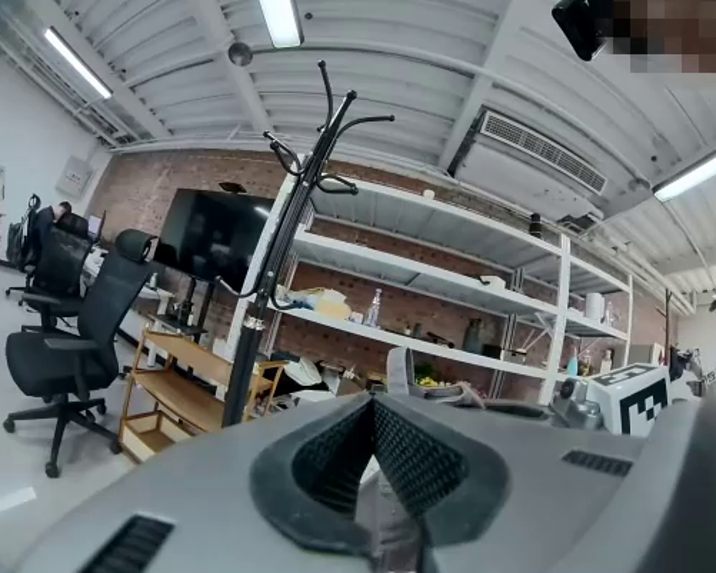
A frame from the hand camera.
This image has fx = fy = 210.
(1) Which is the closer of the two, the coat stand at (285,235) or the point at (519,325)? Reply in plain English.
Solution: The coat stand at (285,235) is in front.
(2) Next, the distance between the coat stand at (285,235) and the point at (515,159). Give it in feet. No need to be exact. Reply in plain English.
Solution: 6 ft or so.
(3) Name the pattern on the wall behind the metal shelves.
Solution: Exposed brickwork
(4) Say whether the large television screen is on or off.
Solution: Off
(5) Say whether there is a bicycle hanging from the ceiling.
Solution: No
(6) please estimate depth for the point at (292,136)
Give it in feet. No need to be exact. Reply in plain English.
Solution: The depth is 6 ft.
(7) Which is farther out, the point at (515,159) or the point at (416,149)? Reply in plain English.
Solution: The point at (416,149) is the farther one.
